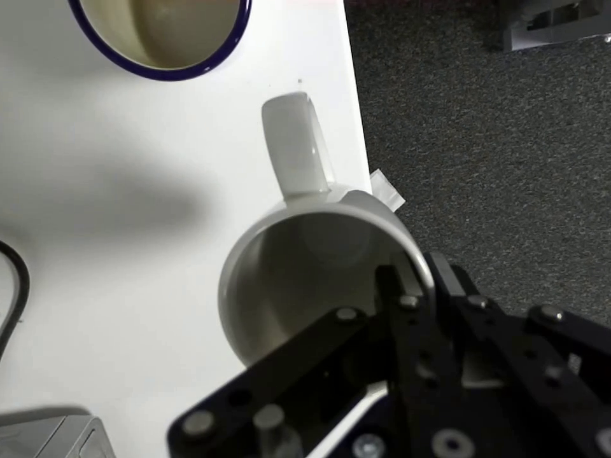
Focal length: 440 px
Operator: Depth of the white mug located at column 294, row 149 from the viewer?
Robot: 159 millimetres
Operator: For this image, determine the depth of the point at column 20, row 254.
Robot: 355 millimetres
Operator: Work out how far the point at column 447, row 167 is from the camera's viewpoint.
Robot: 1246 millimetres
Operator: Need depth of the point at column 126, row 90 from the camera.
Robot: 316 millimetres
Operator: What's the 3D distance the white mug located at column 294, row 149 to the point at column 20, row 254?
Robot: 297 millimetres
